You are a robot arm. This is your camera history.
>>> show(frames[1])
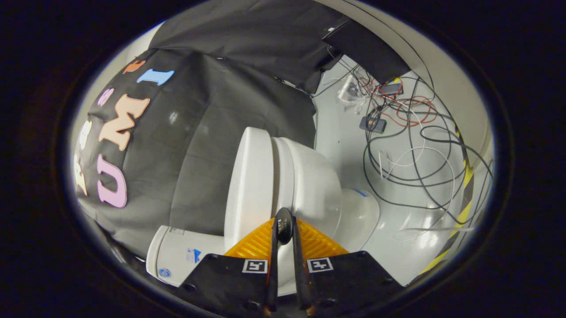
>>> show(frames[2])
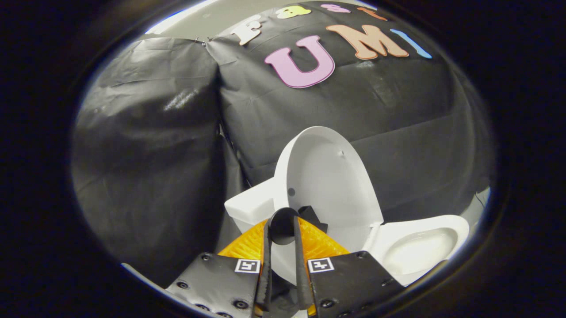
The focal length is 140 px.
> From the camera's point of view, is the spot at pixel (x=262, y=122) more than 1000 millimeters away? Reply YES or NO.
NO
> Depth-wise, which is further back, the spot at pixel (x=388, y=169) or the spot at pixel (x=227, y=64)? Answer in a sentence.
The spot at pixel (x=227, y=64) is further away.
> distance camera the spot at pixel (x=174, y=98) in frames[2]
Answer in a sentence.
The camera is 370 millimeters from the spot at pixel (x=174, y=98) in frames[2].
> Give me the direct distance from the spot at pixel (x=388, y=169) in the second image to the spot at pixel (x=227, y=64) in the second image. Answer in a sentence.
It's about 1057 millimeters.
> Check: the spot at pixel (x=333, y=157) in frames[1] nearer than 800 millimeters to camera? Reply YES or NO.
YES
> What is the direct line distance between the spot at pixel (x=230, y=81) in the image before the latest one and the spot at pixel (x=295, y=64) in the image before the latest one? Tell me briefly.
Close to 438 millimeters.
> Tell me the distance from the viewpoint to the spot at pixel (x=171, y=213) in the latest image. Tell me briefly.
Somewhere near 307 millimeters.
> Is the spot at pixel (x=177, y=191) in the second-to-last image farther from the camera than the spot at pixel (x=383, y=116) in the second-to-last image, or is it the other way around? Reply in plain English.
The spot at pixel (x=177, y=191) in the second-to-last image, I'd say.
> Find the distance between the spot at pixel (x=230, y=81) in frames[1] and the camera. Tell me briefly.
673 millimeters.
